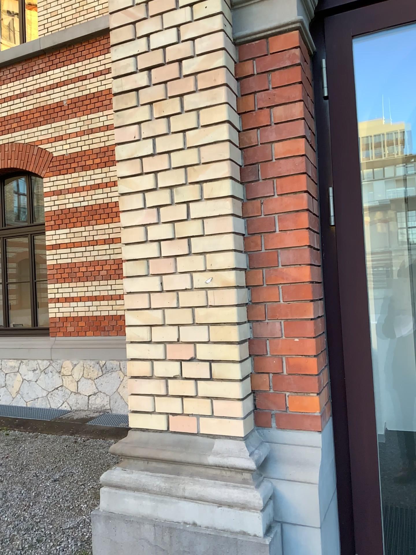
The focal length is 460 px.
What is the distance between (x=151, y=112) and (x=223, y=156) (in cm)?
37

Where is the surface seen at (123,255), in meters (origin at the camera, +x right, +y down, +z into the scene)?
(-0.35, -0.07, 1.93)

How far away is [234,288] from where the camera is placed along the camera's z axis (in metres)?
1.79

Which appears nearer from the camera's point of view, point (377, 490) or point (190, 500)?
point (190, 500)

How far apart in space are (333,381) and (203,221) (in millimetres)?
856

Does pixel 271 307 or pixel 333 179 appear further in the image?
pixel 333 179

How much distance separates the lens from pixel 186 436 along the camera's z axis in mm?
1787

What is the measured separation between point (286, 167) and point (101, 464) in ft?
11.7

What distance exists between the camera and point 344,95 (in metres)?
1.92

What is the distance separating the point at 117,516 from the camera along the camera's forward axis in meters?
1.79

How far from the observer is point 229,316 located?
5.77ft

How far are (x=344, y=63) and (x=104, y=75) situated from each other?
1025 millimetres

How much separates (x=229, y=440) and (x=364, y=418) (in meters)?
0.59

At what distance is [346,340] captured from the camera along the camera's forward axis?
75.7 inches

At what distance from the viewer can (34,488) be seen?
3.85 metres

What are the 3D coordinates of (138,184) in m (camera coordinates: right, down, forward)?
(-0.28, -0.36, 1.90)

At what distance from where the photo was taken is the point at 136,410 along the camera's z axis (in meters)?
1.89

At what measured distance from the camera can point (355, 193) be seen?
6.32 feet

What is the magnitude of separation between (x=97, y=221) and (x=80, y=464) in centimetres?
313

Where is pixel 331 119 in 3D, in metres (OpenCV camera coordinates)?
(0.53, -0.64, 1.94)

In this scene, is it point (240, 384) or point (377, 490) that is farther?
point (377, 490)
